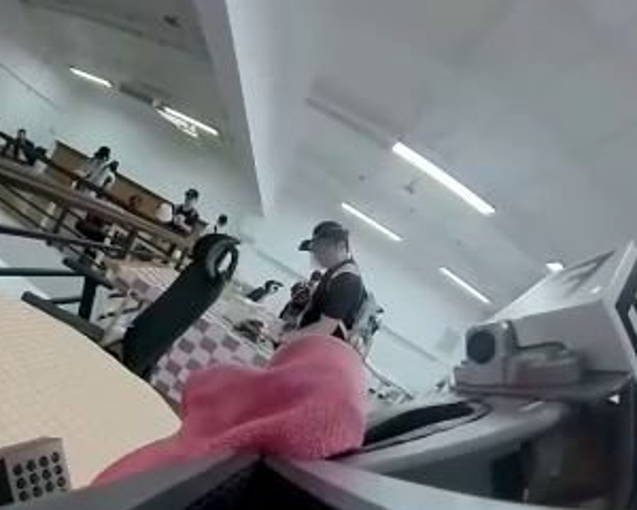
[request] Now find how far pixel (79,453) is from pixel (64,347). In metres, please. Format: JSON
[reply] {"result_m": 0.27}
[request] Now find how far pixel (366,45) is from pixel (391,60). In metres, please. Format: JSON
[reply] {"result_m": 0.30}
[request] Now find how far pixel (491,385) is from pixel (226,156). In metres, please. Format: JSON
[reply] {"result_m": 5.95}
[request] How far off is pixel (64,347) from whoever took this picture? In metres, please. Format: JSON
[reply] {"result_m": 0.48}
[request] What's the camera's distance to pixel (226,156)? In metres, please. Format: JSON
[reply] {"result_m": 5.53}
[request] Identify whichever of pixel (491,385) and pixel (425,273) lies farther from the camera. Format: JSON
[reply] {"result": "pixel (425,273)"}
